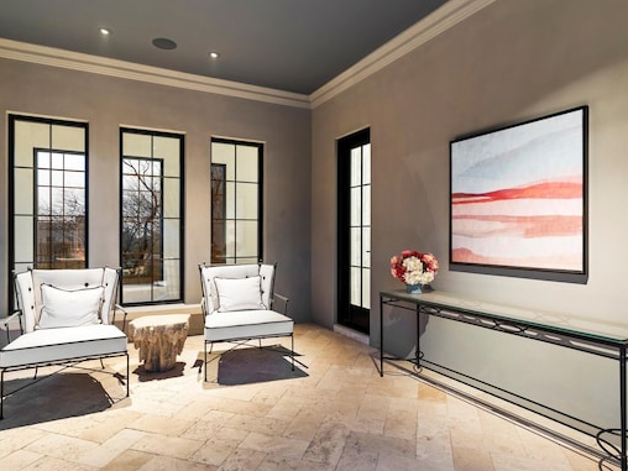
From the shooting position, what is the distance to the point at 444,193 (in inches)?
138

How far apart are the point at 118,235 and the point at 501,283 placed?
3.92 meters

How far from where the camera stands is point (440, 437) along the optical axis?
8.34 feet

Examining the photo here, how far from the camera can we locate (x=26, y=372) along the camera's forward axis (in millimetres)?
3515

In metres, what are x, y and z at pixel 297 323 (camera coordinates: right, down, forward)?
(-0.24, 1.22, 5.52)

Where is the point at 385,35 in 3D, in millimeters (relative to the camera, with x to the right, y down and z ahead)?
(688, -1954, 3828)

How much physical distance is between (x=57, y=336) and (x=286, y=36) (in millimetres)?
3325

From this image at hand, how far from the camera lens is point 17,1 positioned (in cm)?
314

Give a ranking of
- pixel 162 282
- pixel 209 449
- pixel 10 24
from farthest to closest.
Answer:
pixel 162 282
pixel 10 24
pixel 209 449

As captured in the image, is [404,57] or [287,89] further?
[287,89]

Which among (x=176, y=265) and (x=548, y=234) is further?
(x=176, y=265)

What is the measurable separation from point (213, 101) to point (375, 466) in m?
4.36

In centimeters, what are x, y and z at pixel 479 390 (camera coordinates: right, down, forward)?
(131, 123, 322)

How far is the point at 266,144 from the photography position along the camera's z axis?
17.4 ft

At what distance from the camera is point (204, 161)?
192 inches

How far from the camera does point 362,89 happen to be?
4.54 meters

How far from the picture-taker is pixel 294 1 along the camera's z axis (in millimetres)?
3226

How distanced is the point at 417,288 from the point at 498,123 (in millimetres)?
1463

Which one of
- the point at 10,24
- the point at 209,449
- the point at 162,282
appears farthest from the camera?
the point at 162,282

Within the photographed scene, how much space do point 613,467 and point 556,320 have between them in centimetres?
80

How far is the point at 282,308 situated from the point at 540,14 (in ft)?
13.9

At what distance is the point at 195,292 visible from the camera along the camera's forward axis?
4828 mm
